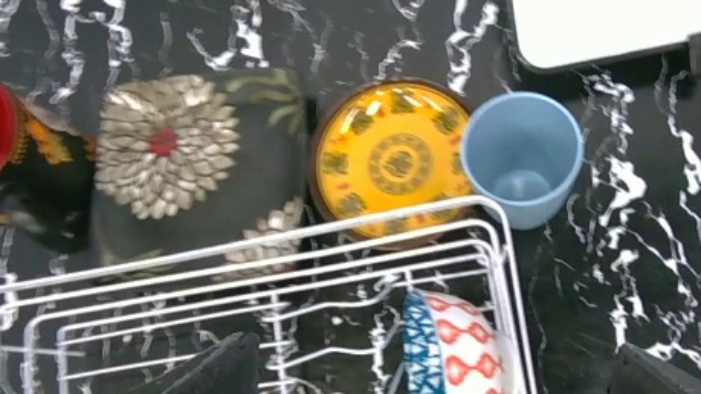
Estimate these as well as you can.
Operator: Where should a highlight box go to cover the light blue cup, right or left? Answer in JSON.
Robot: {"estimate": "right"}
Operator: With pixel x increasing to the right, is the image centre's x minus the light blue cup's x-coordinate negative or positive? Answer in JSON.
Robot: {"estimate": "negative"}
